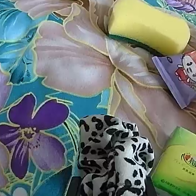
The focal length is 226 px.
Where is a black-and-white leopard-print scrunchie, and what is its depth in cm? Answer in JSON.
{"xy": [114, 189], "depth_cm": 9.5}
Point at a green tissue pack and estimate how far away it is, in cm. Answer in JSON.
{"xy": [185, 167], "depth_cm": 16.6}
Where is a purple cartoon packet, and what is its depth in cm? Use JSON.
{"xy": [194, 70], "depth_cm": 22.6}
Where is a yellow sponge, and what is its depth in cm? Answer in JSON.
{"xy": [148, 26], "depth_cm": 23.4}
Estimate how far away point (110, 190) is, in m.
0.095
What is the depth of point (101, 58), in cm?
23.5
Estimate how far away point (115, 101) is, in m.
0.211
